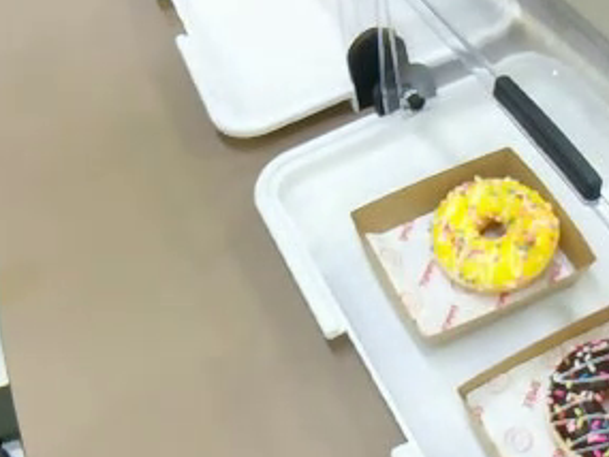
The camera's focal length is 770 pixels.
- How far away from the viewer does point (334, 105) sit? Measure in centimeters. Write numbers in words.
- seventy-one centimetres
- Which object lies further away from the lens, point (272, 244) or point (543, 33)?
- point (272, 244)
- What is the distance between point (272, 244) and point (321, 300), measured point to point? Measure in centimeters. Write numbers in words.
- nine centimetres
- Give me the range from the camera to point (321, 300). Measure in centimeters. Write numbers in words.
- fifty-five centimetres
- Where along the depth axis is point (163, 300), counting from the camera? Measure in centimeters. Write numbers in words.
- sixty-two centimetres
- What's the camera depth reading for point (441, 122)? Measure in centimeters. Write numbers in words.
- sixty-five centimetres
- Now find how far point (163, 300) is from point (334, 105). Measure in centimeters. Write numbers in words.
- twenty-four centimetres
